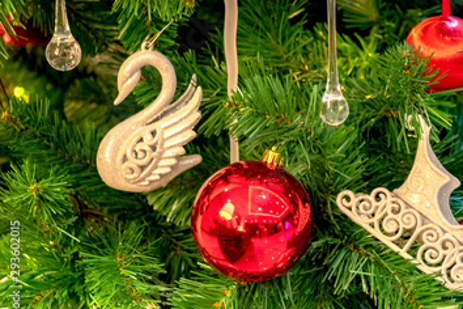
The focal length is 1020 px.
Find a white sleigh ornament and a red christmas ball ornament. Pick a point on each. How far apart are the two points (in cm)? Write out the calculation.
White sleigh ornament: pixel (432, 223), depth ≈ 69.2 cm
Red christmas ball ornament: pixel (251, 220), depth ≈ 66.4 cm
Difference across the image ≈ 12.0 cm
Depth difference = 69.2 - 66.4 = 2.8 cm
Total distance = sqrt(difference across the image^2 + depth difference^2) = sqrt(12.0^2 + 2.8^2) = 12.3 cm
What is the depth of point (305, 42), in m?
0.825
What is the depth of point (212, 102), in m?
0.765
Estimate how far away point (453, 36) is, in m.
0.750
